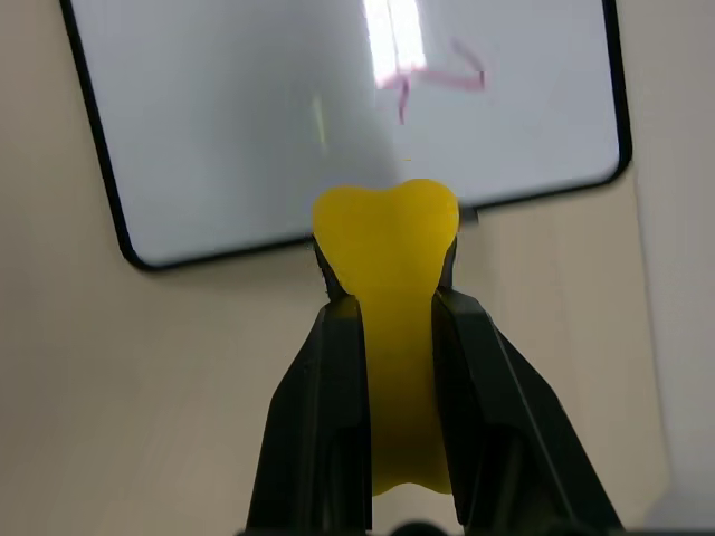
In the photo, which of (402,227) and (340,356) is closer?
(340,356)

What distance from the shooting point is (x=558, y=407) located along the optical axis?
0.064 meters

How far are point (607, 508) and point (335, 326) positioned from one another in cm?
4.6

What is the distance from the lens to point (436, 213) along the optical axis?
0.334ft

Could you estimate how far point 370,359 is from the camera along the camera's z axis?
0.085 m

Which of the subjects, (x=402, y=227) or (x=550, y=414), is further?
(x=402, y=227)

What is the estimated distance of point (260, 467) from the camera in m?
0.058

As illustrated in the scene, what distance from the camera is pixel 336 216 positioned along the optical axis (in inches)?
3.98

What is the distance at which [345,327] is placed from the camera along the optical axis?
0.075 m

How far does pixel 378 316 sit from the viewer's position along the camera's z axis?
3.57 inches

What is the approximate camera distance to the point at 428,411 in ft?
0.266

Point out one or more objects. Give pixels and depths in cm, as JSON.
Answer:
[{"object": "yellow eraser", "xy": [389, 250], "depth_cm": 9.8}]

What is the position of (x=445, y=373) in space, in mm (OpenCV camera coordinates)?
(16, 19, 77)

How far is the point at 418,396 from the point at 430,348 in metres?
0.010

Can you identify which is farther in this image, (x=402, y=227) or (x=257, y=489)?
(x=402, y=227)

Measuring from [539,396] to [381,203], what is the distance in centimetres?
5.5

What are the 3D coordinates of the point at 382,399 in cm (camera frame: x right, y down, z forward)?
(0.6, 2.5, 8.2)
